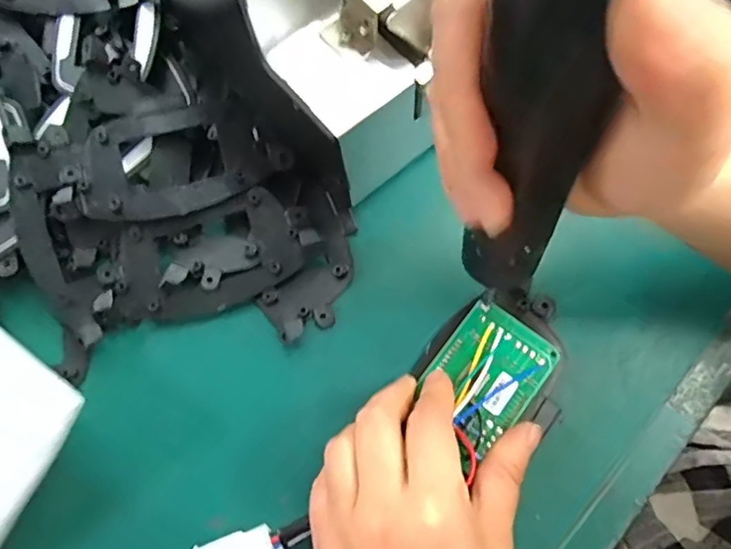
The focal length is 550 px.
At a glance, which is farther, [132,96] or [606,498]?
[132,96]

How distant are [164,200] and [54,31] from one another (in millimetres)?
139

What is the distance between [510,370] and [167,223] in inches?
7.88

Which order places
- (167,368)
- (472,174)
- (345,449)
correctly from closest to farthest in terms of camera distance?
(472,174), (345,449), (167,368)

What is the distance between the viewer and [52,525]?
26.7 cm

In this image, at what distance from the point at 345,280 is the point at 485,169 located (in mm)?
146

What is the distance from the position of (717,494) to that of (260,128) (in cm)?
36.5

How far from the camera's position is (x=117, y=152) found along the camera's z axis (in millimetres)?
312

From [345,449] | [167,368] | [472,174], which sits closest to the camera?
[472,174]

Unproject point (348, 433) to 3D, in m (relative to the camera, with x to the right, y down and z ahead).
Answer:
(-0.007, 0.069, 0.237)

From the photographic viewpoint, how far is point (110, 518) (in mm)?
272

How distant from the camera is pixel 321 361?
295 mm

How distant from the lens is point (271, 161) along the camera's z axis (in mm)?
309

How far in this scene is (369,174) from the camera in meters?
0.312

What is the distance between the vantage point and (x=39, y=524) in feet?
0.877

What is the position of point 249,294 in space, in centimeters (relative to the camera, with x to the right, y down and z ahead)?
(-6.3, 1.1, 29.9)

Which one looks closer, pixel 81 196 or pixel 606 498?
pixel 606 498

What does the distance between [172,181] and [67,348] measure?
108 mm

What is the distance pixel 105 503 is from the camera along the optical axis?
0.898ft

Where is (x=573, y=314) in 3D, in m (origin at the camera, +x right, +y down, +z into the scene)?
(0.110, 0.021, 0.289)

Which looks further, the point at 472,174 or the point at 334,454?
the point at 334,454

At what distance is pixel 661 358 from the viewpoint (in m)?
0.281
